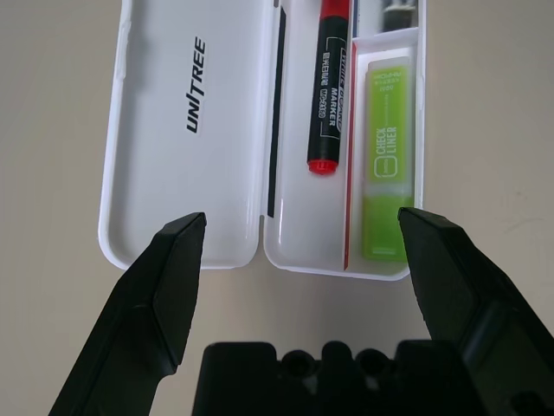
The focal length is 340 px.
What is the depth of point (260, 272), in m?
0.209
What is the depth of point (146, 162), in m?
0.167
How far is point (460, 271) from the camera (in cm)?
8.0
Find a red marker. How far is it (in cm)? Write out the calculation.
Pixel: (325, 125)
Edges: (314, 85), (343, 88)
Size in pixels = √((343 − 314)² + (88 − 85)²) = 29 px
Physical size ≈ 1.7 cm
Distance = focal length × physical size / size in pixels = 340 × 1.7 / 29 = 19.9 cm
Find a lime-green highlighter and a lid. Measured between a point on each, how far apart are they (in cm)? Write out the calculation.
Lime-green highlighter: pixel (389, 162), depth ≈ 18.2 cm
Lid: pixel (191, 108), depth ≈ 18.4 cm
Gap in the image plane ≈ 11.0 cm
Depth gap = 18.4 − 18.2 = 0.2 cm
Distance = √(gap in the image plane² + depth gap²) = √(11.0² + 0.2²) = 11.0 cm
